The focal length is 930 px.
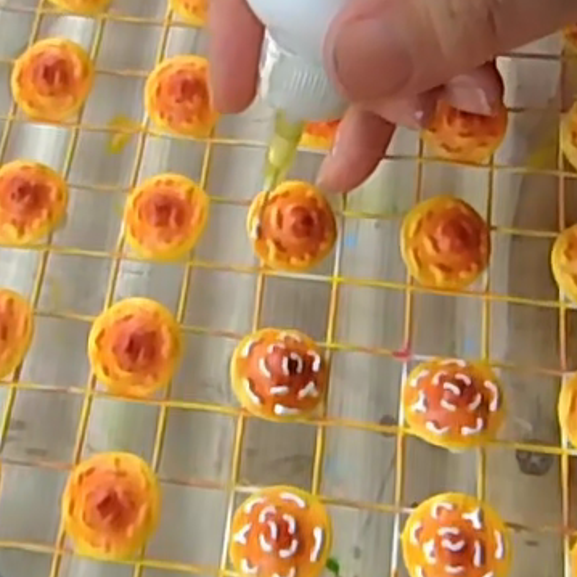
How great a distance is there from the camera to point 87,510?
0.588 feet

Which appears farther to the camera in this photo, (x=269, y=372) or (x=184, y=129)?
(x=184, y=129)

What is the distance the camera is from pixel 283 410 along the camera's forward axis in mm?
188

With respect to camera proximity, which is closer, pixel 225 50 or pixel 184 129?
pixel 225 50

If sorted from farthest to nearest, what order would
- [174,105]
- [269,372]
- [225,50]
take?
1. [174,105]
2. [269,372]
3. [225,50]

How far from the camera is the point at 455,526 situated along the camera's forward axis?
0.574ft

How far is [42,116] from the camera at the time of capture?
0.222 meters

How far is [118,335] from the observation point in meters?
0.193

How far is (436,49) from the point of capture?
0.464 feet

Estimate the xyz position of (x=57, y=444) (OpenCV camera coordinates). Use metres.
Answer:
(-0.064, 0.043, 0.260)

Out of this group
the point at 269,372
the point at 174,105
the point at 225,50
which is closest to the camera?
the point at 225,50

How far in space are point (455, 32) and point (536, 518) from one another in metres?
0.119

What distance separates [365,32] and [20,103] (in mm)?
111

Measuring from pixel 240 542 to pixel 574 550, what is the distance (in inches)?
2.49

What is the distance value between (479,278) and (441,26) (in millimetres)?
75

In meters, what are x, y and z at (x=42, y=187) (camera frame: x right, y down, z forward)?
(-0.055, -0.023, 0.208)

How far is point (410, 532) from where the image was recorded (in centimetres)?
17.8

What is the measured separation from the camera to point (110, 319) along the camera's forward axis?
0.196 metres

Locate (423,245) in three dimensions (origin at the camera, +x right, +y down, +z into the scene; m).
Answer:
(0.029, -0.009, 0.200)

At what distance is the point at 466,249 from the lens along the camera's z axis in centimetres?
19.9

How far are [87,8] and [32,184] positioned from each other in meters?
0.054

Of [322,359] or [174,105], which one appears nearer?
[322,359]

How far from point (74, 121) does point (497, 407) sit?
0.118 m
